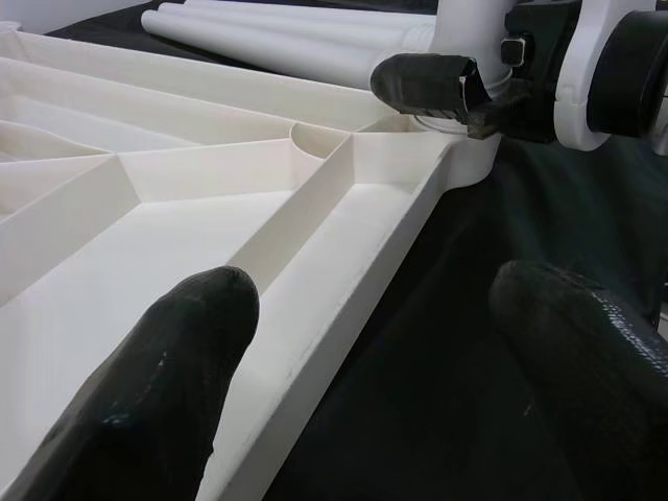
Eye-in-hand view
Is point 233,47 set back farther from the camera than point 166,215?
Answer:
yes
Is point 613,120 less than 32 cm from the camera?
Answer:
yes
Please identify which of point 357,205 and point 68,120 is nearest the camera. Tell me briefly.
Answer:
Point 357,205 is closer.
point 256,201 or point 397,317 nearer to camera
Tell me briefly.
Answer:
I'd say point 397,317.
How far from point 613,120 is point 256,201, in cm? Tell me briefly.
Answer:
It's about 17.1 cm.
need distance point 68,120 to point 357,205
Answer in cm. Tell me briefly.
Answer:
Approximately 25.0 cm.
